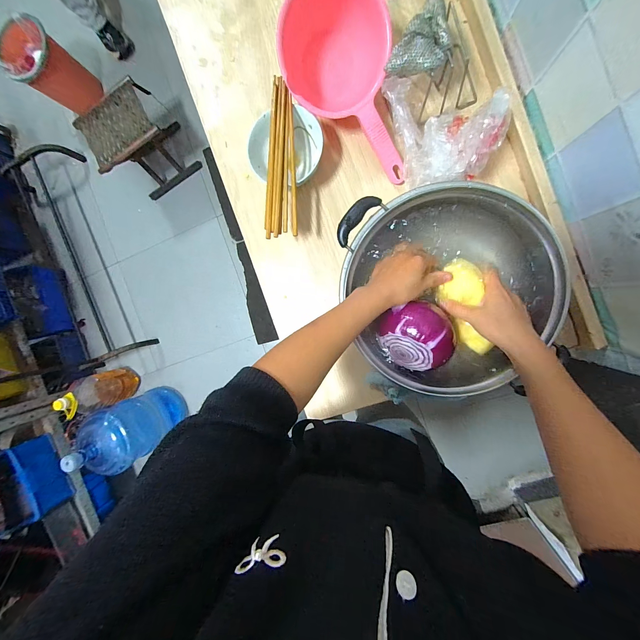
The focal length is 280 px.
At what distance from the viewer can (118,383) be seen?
1.357m

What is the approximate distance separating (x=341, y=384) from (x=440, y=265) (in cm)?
27.1

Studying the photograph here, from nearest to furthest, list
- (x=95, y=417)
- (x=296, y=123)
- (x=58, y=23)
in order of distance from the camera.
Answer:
(x=296, y=123) < (x=95, y=417) < (x=58, y=23)

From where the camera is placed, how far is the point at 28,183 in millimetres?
1418

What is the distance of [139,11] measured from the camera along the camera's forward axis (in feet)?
4.293

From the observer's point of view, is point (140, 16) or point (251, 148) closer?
point (251, 148)

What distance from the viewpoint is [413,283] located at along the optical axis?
14.23 inches

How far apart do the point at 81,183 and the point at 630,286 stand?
205.4cm

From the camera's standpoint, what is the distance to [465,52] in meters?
0.447

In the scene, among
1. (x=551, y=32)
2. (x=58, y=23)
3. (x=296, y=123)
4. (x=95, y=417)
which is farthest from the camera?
(x=58, y=23)

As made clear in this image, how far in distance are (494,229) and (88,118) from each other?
1.508m

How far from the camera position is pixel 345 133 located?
489 mm

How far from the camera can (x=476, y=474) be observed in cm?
119.7

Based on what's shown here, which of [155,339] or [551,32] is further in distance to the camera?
[155,339]

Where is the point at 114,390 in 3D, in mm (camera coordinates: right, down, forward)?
(-999, 344, 1340)

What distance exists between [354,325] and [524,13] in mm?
472

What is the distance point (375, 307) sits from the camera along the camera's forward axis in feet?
1.111

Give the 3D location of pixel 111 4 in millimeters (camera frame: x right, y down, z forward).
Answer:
(-974, -1477, 1288)

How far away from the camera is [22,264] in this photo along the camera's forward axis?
1424 millimetres

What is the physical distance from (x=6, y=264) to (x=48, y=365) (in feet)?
1.894

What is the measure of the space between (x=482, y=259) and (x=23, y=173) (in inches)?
83.00

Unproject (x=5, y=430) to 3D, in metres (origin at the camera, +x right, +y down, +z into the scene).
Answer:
(-1.214, 0.426, 1.064)
